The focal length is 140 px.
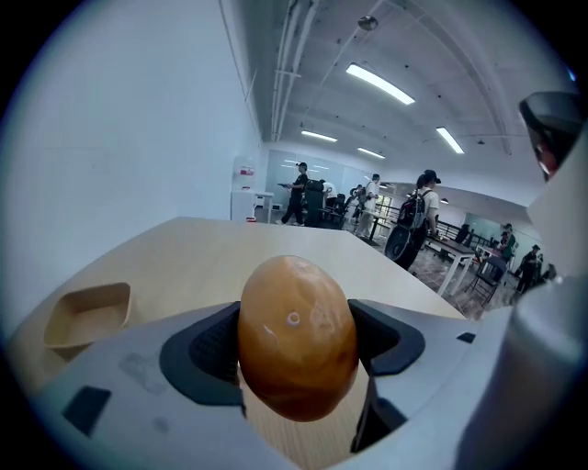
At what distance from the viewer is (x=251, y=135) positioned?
7.232ft

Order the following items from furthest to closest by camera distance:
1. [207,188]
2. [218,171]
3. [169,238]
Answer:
[218,171] → [207,188] → [169,238]

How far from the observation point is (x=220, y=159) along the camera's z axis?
1.100 meters

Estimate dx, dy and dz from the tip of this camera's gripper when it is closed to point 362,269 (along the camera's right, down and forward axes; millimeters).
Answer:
(200, 52, 282)

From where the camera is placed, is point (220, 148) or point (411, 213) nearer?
point (220, 148)

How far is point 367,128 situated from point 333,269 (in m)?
5.341

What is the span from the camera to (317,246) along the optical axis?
529 millimetres

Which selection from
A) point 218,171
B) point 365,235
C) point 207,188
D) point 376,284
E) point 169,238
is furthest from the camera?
point 365,235

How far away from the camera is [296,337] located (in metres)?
0.072

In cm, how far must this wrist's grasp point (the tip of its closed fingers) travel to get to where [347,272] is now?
30.1

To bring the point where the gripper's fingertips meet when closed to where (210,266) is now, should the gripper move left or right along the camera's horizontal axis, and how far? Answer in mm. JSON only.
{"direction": "left", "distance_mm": 207}

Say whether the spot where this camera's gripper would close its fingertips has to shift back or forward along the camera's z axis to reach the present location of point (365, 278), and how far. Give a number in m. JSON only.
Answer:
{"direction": "forward", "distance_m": 0.234}

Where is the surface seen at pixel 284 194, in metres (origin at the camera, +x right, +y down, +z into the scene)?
(-0.353, -1.449, 4.767)

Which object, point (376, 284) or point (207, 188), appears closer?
point (376, 284)

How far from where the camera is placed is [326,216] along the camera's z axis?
2457mm

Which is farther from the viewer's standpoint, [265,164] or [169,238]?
[265,164]

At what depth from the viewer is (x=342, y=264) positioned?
409mm

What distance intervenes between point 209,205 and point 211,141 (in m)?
0.504

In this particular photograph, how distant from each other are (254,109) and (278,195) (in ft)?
9.931

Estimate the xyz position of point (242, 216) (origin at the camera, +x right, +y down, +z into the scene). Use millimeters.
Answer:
(-688, -250, 1751)

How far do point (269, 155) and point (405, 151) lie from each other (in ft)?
15.925

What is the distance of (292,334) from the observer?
0.073 meters

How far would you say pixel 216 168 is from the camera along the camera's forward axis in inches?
40.95

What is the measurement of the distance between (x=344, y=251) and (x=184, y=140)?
94.7 centimetres

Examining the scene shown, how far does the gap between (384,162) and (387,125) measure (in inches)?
75.88

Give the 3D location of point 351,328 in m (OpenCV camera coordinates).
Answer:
(0.041, 0.068, 0.085)

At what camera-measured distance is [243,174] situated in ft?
5.188
